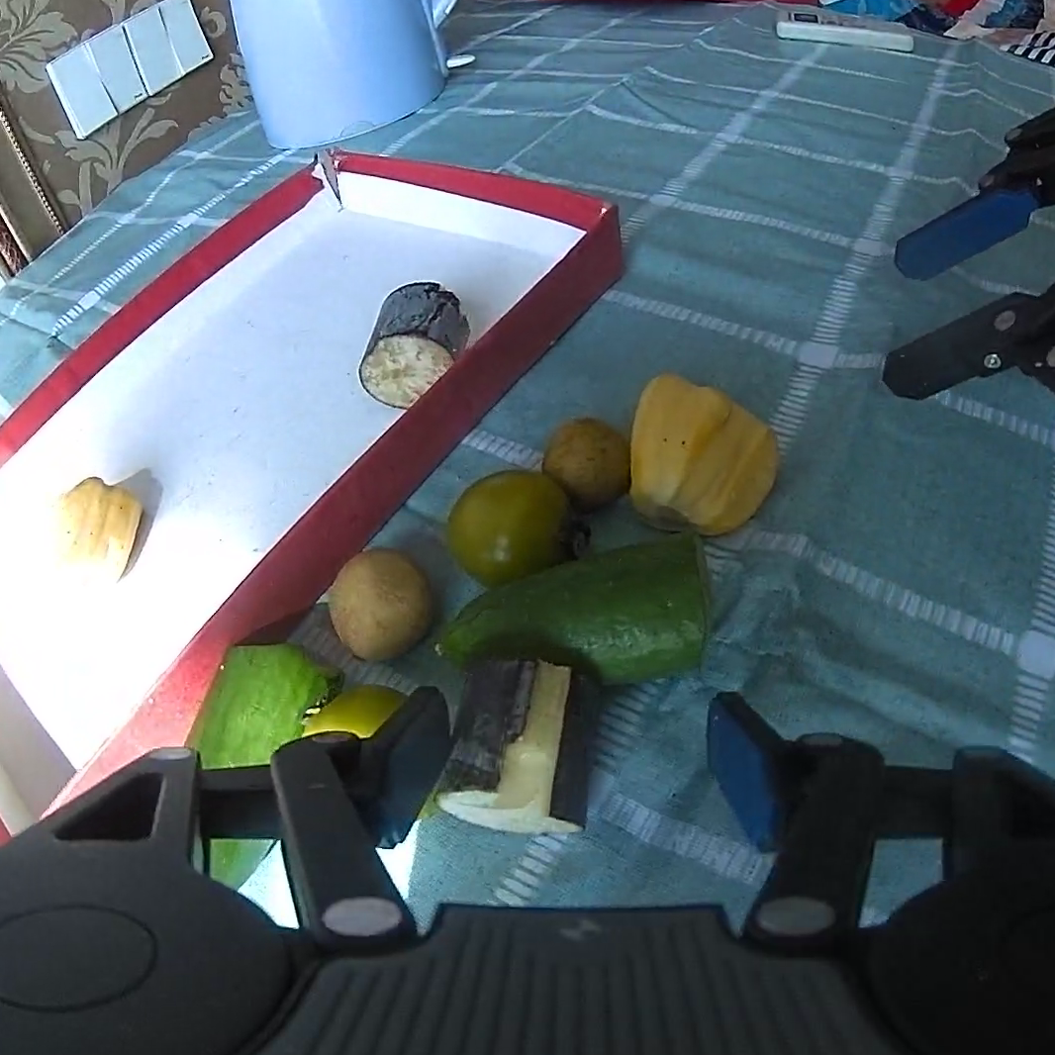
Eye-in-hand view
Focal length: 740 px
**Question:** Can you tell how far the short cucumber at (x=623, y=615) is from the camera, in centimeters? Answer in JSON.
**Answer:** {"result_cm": 17.2}

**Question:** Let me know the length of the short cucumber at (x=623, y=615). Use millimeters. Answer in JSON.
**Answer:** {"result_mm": 67}

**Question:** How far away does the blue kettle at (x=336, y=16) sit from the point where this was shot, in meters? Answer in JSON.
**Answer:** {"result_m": 0.408}

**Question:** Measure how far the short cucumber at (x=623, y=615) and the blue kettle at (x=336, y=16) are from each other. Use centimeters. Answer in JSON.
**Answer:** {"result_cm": 48.2}

